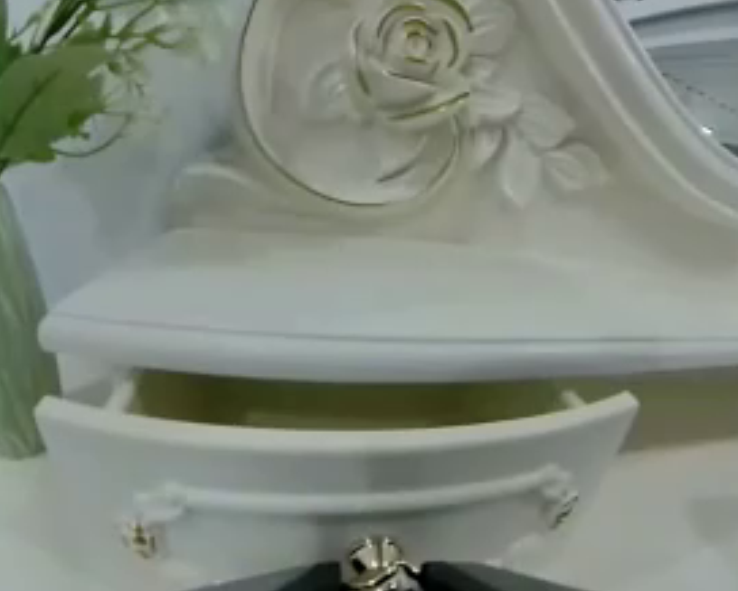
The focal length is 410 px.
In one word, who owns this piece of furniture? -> Unknown
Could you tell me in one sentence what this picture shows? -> A gripper is at the knob of a partly open drawer in an ornate cream-white piece of furniture with a carved rose and gold accents, with green foliage standing to the left.
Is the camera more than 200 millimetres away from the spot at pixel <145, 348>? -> Nope.
